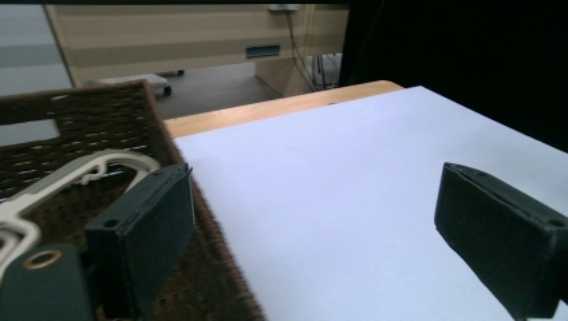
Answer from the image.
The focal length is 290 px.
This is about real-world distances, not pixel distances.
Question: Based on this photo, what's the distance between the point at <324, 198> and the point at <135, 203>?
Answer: Around 310 mm.

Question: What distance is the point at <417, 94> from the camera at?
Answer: The point at <417, 94> sits about 671 mm away.

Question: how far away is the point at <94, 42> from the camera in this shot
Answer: Close to 1188 mm.

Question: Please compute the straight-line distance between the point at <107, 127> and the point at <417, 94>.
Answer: I get 625 mm.

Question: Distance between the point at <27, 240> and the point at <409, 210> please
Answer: Roughly 382 mm.

